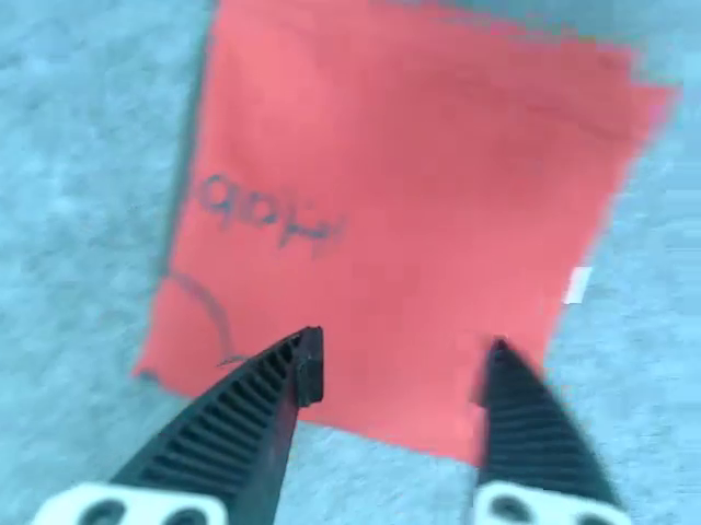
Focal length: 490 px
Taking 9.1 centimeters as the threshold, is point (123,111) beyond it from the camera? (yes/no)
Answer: Yes
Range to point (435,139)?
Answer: Approx. 21.8 centimeters
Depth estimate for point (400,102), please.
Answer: Approx. 21.2 centimeters
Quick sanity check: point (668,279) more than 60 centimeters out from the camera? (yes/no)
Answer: No
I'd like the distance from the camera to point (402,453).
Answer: Approx. 25.7 centimeters
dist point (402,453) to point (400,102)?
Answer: Approx. 17.4 centimeters
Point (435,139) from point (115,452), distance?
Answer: Approx. 20.9 centimeters
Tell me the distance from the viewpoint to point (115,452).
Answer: Approx. 23.6 centimeters
